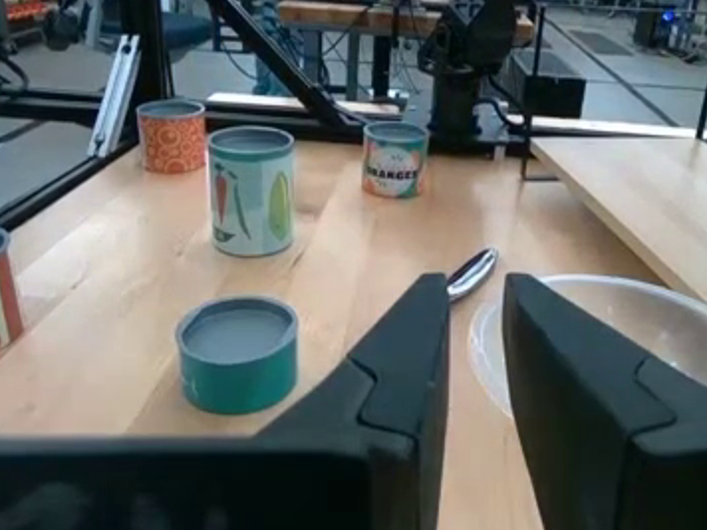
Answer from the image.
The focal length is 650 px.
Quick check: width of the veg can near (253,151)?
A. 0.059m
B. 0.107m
A
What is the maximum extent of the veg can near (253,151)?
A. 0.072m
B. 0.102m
B
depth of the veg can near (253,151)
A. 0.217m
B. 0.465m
B
